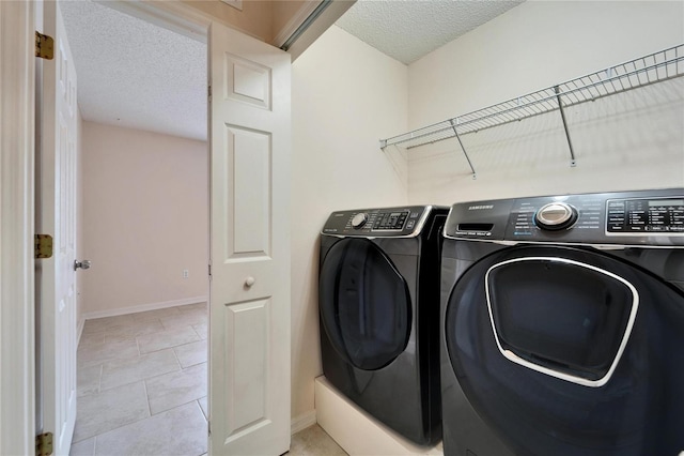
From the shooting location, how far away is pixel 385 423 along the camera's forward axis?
1.22m

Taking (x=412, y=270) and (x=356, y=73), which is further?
(x=356, y=73)

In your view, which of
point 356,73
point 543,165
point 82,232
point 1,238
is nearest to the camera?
point 1,238

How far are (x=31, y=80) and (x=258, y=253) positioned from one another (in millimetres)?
964

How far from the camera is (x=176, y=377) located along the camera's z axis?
2197 mm

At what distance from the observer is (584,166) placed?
4.38 feet

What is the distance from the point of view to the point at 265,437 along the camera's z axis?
4.42 ft

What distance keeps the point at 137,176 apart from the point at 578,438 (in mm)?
4800

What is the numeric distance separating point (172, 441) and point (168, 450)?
2.3 inches

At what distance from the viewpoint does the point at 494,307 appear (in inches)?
32.0

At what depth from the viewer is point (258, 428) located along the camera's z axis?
1325 millimetres

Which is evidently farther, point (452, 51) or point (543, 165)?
point (452, 51)

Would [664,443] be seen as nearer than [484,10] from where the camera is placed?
Yes

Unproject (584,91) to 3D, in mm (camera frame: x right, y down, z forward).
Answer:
(1106, -623, 1309)

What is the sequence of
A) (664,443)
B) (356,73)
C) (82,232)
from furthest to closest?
(82,232) > (356,73) > (664,443)

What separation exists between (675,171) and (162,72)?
10.9ft

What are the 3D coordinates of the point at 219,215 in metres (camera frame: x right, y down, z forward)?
(-0.52, -0.05, 1.21)

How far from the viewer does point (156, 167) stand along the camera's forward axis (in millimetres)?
4035

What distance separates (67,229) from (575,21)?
264 centimetres

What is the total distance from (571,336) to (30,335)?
5.27 feet

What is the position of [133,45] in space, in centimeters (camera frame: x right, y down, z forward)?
(-153, -134, 210)

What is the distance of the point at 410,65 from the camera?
2.07 m

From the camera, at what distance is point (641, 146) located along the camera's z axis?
1.19 metres
